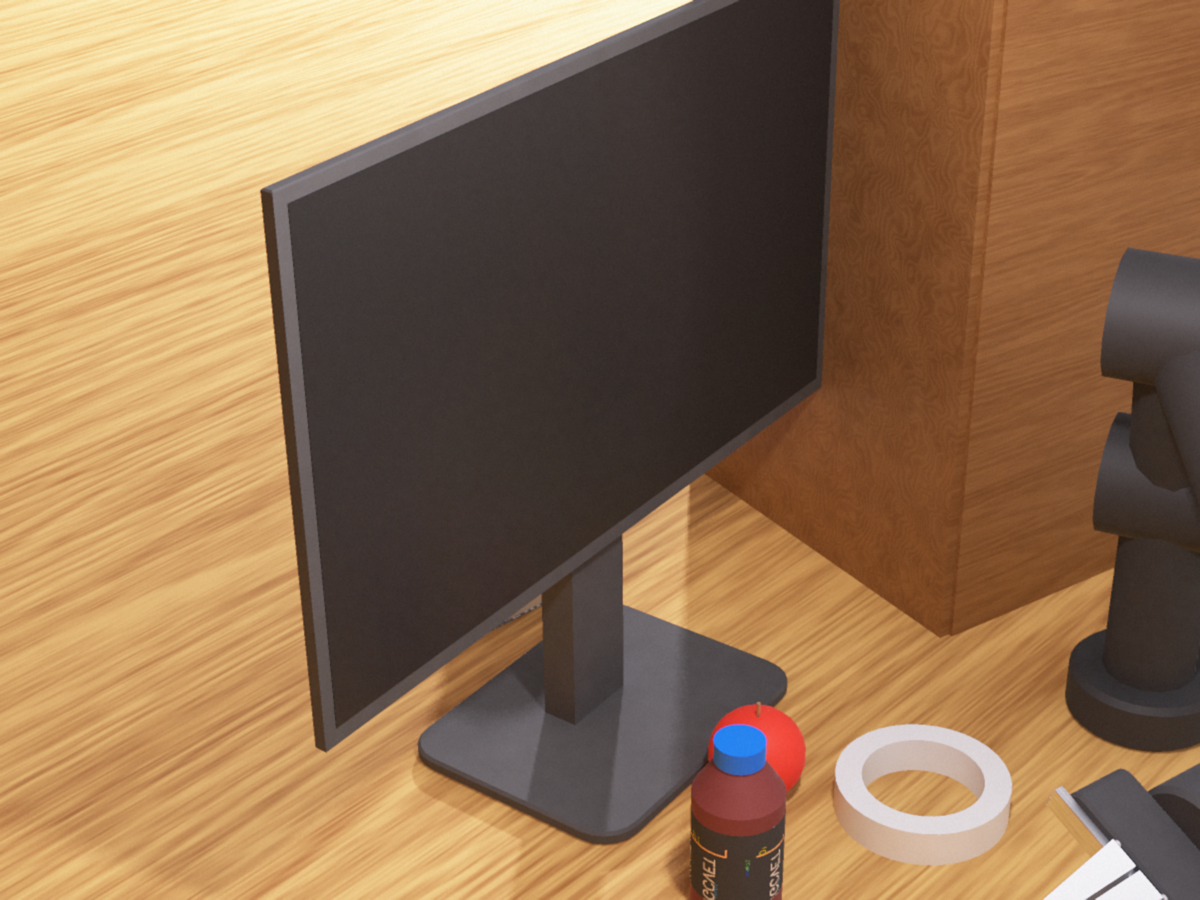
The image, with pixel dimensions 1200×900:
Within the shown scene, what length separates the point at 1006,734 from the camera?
1.33m

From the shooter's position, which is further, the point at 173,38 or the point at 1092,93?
the point at 173,38

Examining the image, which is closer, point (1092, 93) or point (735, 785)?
point (735, 785)

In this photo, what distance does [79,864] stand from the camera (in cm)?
122.8

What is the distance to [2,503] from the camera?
5.276ft

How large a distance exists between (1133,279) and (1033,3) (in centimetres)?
18.9

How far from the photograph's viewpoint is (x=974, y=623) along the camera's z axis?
1439mm

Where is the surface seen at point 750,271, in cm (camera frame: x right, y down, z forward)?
(9.9, -11.7, 132.9)

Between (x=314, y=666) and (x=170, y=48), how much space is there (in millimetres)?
1728

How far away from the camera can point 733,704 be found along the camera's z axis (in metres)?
1.35

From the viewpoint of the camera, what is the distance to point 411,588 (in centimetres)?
111.6

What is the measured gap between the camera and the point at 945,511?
1.38 meters

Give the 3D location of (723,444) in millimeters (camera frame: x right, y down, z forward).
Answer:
(83, -4, 1366)

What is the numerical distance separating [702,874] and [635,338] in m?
0.32

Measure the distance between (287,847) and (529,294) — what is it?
380 mm

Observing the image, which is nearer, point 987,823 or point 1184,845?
point 1184,845

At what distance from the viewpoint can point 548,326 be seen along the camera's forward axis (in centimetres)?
115.4
